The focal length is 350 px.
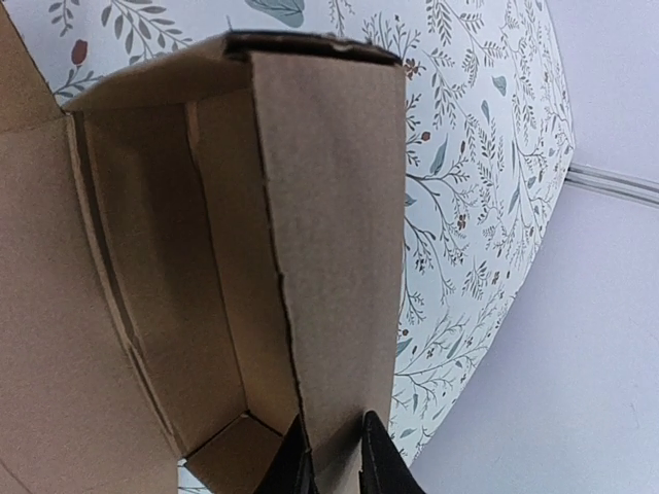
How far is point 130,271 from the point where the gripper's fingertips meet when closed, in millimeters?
95

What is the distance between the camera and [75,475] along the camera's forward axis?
11.8cm

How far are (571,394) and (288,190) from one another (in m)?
0.51

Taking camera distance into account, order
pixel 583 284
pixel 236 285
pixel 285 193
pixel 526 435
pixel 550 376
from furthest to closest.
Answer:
1. pixel 583 284
2. pixel 550 376
3. pixel 526 435
4. pixel 236 285
5. pixel 285 193

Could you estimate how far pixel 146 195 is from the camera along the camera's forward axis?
12.0 centimetres

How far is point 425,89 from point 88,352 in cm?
23.8

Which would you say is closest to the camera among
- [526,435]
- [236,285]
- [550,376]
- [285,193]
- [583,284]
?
[285,193]

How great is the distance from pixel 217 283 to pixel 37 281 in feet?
0.26

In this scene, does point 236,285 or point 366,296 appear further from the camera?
point 236,285

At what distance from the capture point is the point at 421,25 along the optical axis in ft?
0.63

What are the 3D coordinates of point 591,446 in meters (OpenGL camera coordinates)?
(0.337, -0.260, -0.314)

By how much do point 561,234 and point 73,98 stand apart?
62.8 cm

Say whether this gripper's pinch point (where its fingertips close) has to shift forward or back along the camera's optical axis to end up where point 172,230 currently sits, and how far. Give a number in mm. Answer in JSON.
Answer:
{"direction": "forward", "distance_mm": 38}

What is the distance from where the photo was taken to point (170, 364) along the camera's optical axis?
0.14 m

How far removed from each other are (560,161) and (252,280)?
49.8 centimetres

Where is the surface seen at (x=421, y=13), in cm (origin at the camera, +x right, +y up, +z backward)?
(5.9, 15.0, -18.9)

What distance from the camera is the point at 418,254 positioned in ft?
0.83

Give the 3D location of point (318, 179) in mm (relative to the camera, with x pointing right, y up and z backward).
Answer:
(-2, 11, -58)

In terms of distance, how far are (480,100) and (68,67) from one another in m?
0.28

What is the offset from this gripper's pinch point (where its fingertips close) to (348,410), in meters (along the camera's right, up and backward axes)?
(0.003, 0.012, 0.013)

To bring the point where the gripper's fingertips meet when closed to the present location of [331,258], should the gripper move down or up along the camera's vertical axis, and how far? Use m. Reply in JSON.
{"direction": "up", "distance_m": 0.050}

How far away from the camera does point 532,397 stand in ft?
1.31

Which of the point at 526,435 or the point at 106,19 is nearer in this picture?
the point at 106,19

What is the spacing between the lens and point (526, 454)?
0.36m

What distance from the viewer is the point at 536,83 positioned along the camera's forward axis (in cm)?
32.5

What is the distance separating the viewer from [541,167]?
0.38 meters
